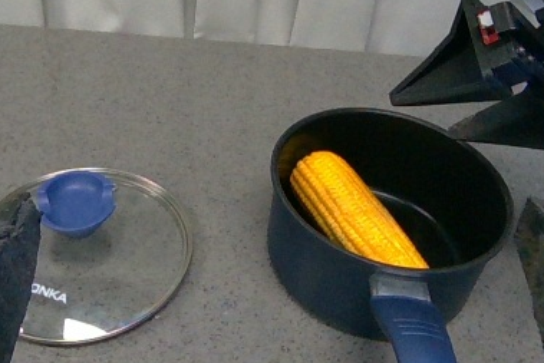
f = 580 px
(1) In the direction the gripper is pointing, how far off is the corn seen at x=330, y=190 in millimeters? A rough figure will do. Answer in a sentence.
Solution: Along the tool axis, the corn seen at x=330, y=190 sits beyond the tool tip by 261 mm.
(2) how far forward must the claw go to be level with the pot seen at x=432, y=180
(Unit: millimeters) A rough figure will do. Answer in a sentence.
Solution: The gripper's remaining advance to be level with the pot seen at x=432, y=180 is 293 mm.
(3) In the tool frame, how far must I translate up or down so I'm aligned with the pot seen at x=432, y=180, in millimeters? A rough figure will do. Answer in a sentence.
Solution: The up/down move of the end effector in its own frame that lines it up with the pot seen at x=432, y=180 is 213 mm down.
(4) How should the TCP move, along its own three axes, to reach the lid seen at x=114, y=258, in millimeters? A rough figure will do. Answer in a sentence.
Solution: The hand-frame displacement from the fingertips to the lid seen at x=114, y=258 is 89 mm to the left, 244 mm down and 236 mm forward.
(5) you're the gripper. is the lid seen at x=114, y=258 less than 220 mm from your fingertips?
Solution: no
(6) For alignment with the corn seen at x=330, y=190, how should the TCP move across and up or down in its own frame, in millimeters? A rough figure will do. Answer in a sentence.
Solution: In the gripper's frame, pointing the fingers straight at the corn seen at x=330, y=190 calls for a shift of 72 mm to the right and 198 mm down.
